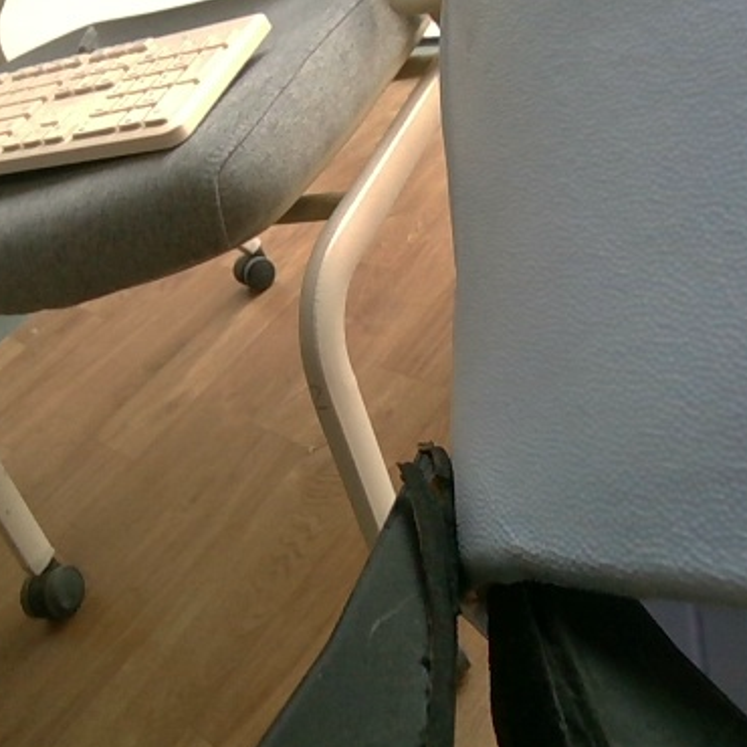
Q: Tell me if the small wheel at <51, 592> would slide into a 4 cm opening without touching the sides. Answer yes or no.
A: No
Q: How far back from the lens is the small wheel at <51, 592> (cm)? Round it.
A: 83 cm or so.
